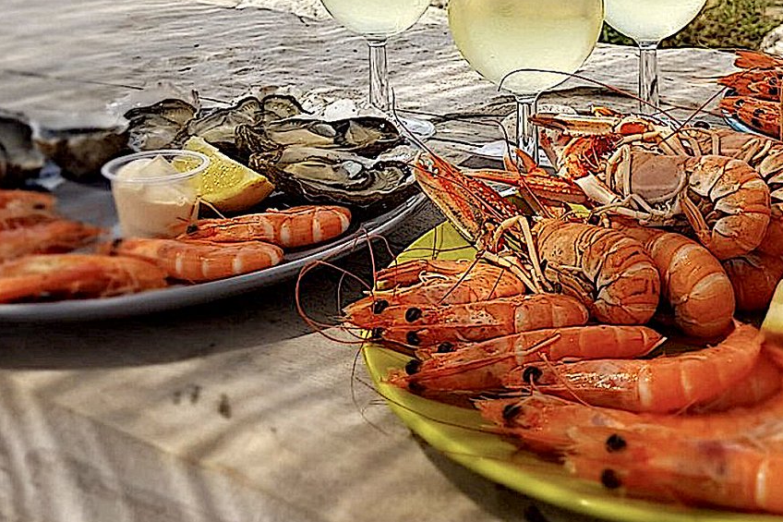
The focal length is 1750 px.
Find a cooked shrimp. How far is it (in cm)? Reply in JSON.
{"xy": [773, 476], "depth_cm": 60.9}
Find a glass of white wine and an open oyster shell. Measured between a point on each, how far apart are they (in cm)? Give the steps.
Glass of white wine: at (524, 19), depth: about 92.4 cm
Open oyster shell: at (337, 178), depth: about 85.4 cm
Offset across the image: about 12.1 cm
Depth offset = 92.4 - 85.4 = 7.0 cm
Total distance = sqrt(offset across the image^2 + depth offset^2) = sqrt(12.1^2 + 7.0^2) = 14.0 cm
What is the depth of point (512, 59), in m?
0.942
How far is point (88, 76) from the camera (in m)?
0.830
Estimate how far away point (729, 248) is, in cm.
74.8
